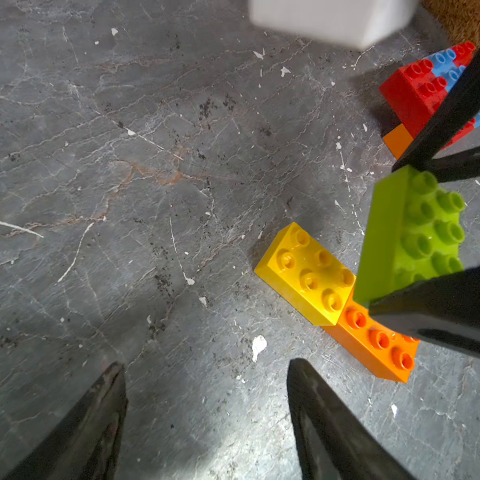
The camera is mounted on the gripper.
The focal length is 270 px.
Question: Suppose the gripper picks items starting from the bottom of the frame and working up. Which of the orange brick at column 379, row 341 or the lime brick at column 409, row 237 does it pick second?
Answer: The lime brick.

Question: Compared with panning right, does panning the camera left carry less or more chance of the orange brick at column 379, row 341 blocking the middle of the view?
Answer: Less.

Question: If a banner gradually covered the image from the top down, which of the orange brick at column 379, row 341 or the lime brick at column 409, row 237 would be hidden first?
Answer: The lime brick.

